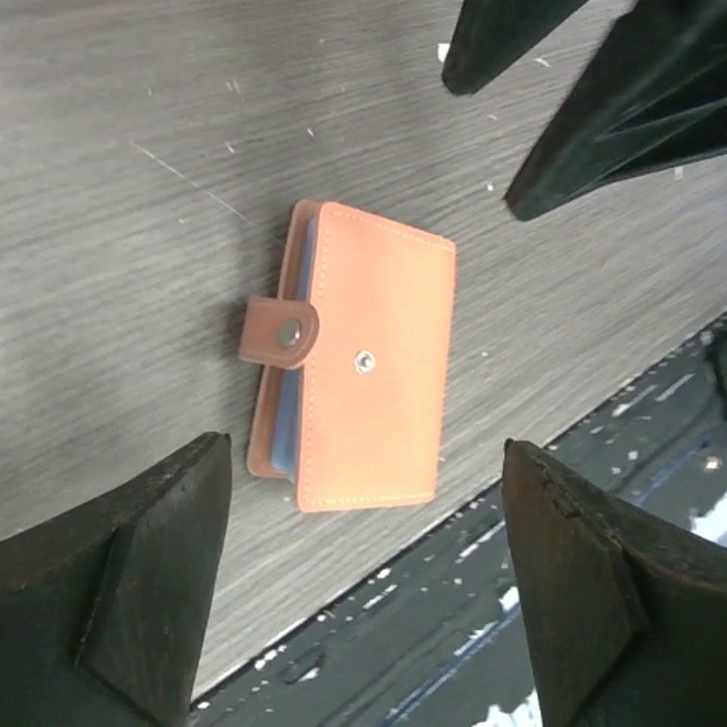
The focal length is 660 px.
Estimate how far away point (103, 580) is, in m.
0.08
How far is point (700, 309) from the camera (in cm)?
40.5
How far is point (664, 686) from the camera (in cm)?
6.6
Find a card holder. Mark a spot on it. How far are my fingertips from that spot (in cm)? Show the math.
Where the fingertips would meet: pixel (364, 446), depth ≈ 14.9 cm
Card holder: pixel (346, 340), depth ≈ 21.9 cm
Forward = object depth - fingertip depth = 21.9 - 14.9 = 7.0 cm
Right of the fingertips ≈ -0.7 cm
Down from the fingertips ≈ -2.7 cm
Total distance = √(forward² + right² + down²) = √(7.0² + (-0.7)² + (-2.7)²) = 7.5 cm
